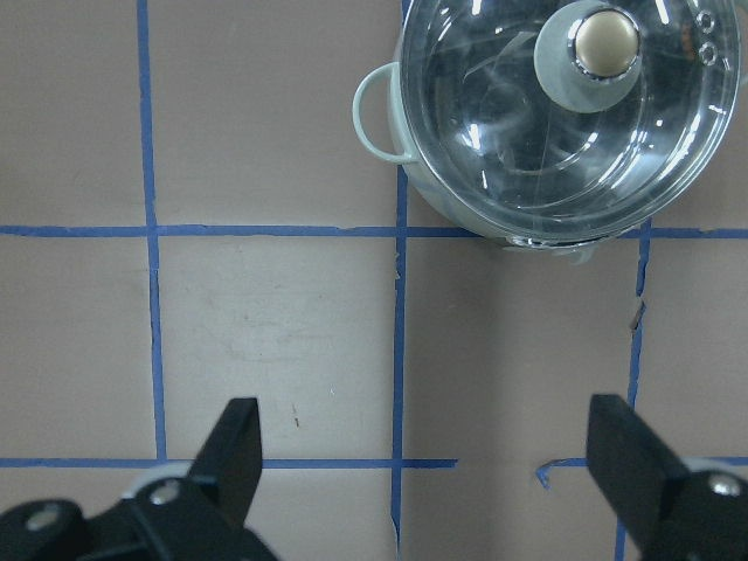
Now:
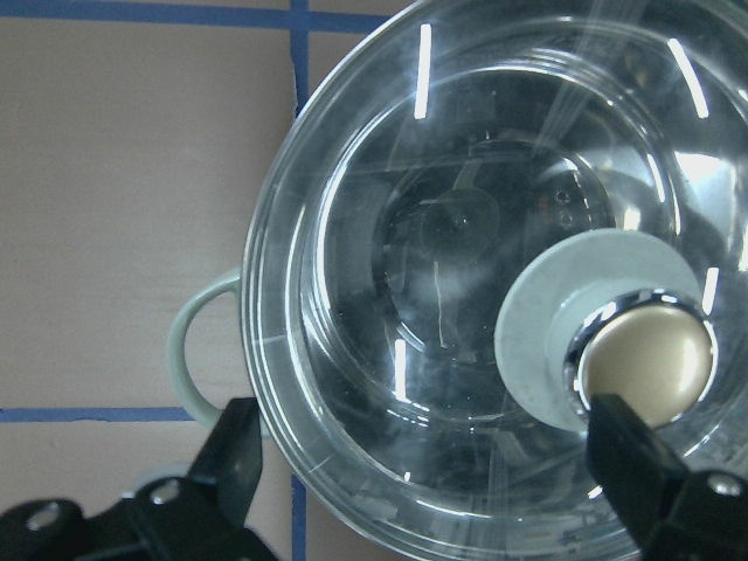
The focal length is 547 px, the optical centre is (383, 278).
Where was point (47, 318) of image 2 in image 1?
[242, 161]
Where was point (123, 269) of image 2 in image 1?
[292, 127]
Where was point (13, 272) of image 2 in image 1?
[225, 130]
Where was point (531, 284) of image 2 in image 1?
[549, 28]
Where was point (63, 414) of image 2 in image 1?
[246, 229]
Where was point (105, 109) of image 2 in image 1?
[289, 25]
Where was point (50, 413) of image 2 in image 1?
[238, 228]
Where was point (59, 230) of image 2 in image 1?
[255, 102]
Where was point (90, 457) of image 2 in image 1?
[261, 262]
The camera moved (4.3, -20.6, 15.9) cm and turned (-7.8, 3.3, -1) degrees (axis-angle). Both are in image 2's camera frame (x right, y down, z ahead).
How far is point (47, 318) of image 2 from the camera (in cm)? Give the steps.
Same point in image 1: (242, 161)
Lens distortion: small
Without the rotation = (242, 161) rotated by (7.8, -3.3, 1) degrees = (204, 75)
Parallax in y = 75 − 318 = -243 px
Pixels from centre = 75 − 278 = -203 px
Depth = (focal length × move down − pixels from centre × move ahead) / parallax = (547 × (-20.6) − (-203) × 15.9) / (-243) = (-11268.2 − (-3227.7)) / (-243) = -8040.5 / (-243) = 33.1 cm
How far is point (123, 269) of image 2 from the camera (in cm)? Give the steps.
Same point in image 1: (292, 127)
Lens distortion: small
Without the rotation = (292, 127) rotated by (7.8, -3.3, 1) degrees = (257, 39)
Parallax in y = 39 − 269 = -230 px
Pixels from centre = 39 − 278 = -239 px
Depth = (focal length × move down − pixels from centre × move ahead) / parallax = (547 × (-20.6) − (-239) × 15.9) / (-230) = (-11268.2 − (-3800.1)) / (-230) = -7468.1 / (-230) = 32.5 cm
